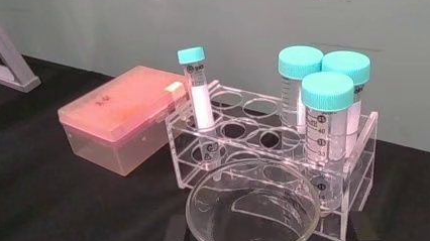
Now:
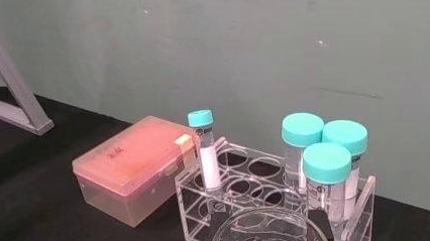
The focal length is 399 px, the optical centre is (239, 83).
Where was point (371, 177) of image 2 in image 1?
[374, 113]
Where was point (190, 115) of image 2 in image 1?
[180, 52]
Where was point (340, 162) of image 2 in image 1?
[342, 88]
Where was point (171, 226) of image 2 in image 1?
[163, 175]
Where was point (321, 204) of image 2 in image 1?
[322, 135]
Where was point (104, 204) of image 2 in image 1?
[93, 153]
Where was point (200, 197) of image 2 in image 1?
[193, 140]
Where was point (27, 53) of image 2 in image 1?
[15, 20]
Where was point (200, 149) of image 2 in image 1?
[191, 88]
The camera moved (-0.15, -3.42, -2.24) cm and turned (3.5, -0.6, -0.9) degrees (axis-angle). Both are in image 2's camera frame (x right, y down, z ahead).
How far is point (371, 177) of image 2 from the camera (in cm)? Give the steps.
Same point in image 1: (374, 113)
Lens distortion: small
Corrected for the turn = (374, 113) rotated by (-3.5, 0.6, 0.9) degrees = (379, 140)
Parallax in y = 140 - 177 = -37 px
Pixels from centre = 140 - 83 = 57 px
Depth = (focal length * move down - pixels from centre * move ahead) / parallax = (399 * (-3.42) - 57 * (-2.24)) / (-37) = (-1364.58 - (-127.68)) / (-37) = -1236.9 / (-37) = 33.4 cm
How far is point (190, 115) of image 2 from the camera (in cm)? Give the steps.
Same point in image 1: (180, 52)
Lens distortion: small
Corrected for the turn = (180, 52) rotated by (-3.5, 0.6, 0.9) degrees = (185, 76)
Parallax in y = 76 - 115 = -39 px
Pixels from centre = 76 - 83 = -7 px
Depth = (focal length * move down - pixels from centre * move ahead) / parallax = (399 * (-3.42) - (-7) * (-2.24)) / (-39) = (-1364.58 - 15.68) / (-39) = -1380.26 / (-39) = 35.4 cm
